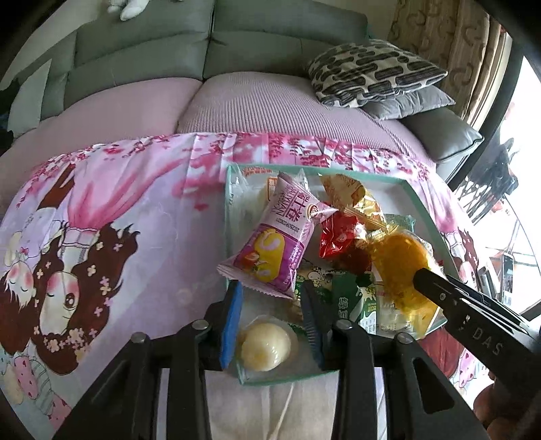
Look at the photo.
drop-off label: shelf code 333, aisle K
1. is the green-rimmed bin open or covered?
open, no lid on
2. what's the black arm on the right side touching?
It's touching a shiny orange-yellow item at the right side of the bin.
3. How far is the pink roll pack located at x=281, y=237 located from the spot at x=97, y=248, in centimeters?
Approximately 21.2 centimeters
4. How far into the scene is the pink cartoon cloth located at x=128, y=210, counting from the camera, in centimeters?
Approximately 21.7 centimeters
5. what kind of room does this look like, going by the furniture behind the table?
It looks like a living room, with a sofa and cushions behind the table.
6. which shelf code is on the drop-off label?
333
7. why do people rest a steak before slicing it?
Resting helps the meat hold on to its juices when you cut it.
